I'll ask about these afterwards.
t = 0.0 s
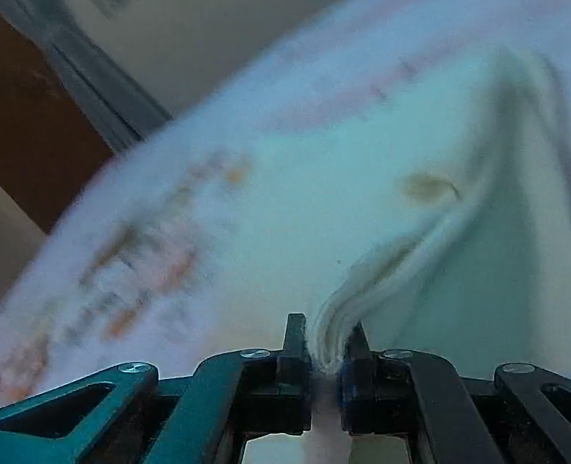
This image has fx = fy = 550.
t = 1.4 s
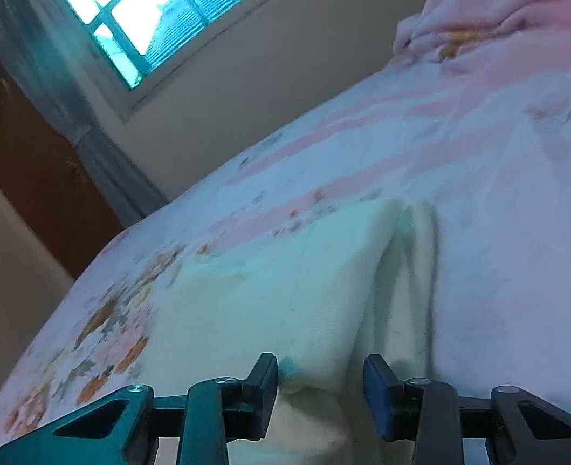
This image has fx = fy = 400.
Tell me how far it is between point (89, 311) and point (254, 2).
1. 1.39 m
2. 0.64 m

1

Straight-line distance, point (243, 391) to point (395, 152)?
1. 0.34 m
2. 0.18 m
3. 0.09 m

1

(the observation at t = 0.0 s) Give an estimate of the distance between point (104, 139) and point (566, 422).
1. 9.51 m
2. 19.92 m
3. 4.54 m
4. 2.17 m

4

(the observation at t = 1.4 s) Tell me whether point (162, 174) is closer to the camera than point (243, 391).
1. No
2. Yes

1

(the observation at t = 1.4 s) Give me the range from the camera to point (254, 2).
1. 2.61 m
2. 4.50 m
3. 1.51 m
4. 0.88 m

3

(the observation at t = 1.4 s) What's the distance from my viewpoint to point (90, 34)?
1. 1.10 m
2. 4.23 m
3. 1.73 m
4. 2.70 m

3

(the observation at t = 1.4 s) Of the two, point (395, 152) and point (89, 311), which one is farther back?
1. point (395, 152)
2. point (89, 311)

2

